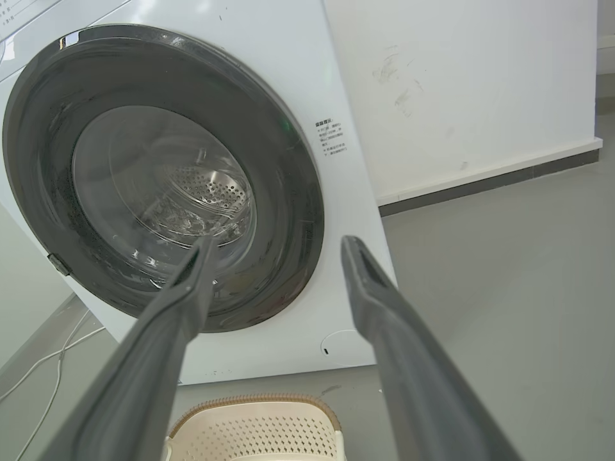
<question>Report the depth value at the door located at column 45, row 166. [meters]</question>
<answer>0.43 m</answer>
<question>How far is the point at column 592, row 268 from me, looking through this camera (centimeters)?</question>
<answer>72 cm</answer>
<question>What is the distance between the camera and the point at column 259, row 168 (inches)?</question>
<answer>16 in</answer>
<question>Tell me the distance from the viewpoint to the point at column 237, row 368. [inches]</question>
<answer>27 in</answer>
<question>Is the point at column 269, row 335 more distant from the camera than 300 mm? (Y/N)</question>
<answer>Y</answer>
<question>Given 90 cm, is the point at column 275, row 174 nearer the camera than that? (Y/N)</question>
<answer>Y</answer>
